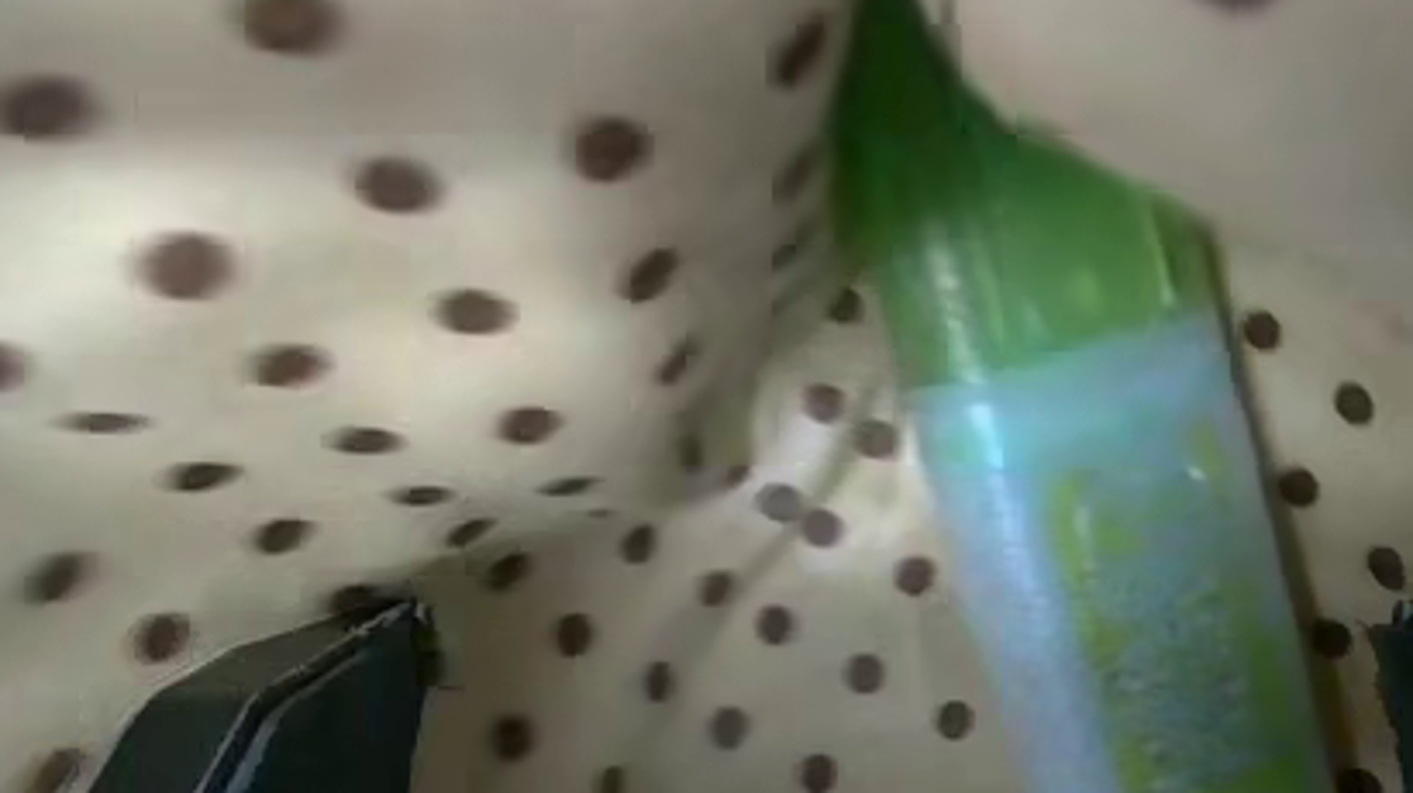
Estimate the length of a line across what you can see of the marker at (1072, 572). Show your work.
Actual size ≈ 2.4 cm
Edge pixels: (962, 606), (1269, 513)
Size in the image = √((1269 - 962)² + (606 - 513)²) = 321 px
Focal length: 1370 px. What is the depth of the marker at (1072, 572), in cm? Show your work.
Depth = focal length × actual size / size in the image = 1370 × 2.4 / 321 = 10.2 cm
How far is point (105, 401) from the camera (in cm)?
7.8
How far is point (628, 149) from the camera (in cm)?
7.7
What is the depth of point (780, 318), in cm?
10.1
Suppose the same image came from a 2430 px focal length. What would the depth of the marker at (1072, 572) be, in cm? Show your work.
Depth = focal length × actual size / size in the image = 2430 × 2.4 / 321 = 18.2 cm
